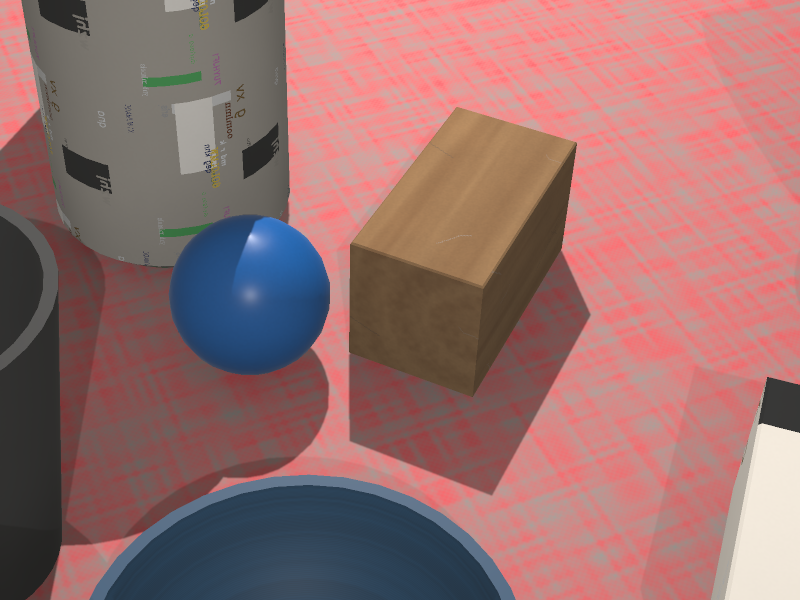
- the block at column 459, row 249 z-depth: 360 millimeters.
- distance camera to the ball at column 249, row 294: 352 millimeters.
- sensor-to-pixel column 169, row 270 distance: 411 millimeters.
